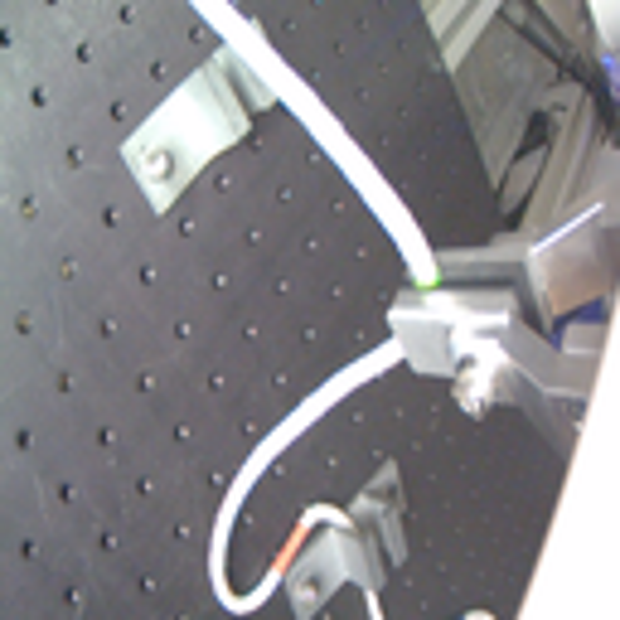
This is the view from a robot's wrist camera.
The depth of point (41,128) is 19.4 centimeters.
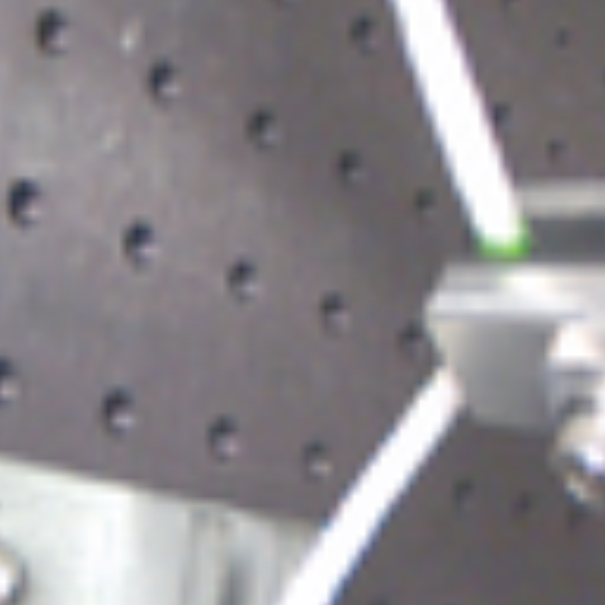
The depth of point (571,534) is 28.5 centimeters.
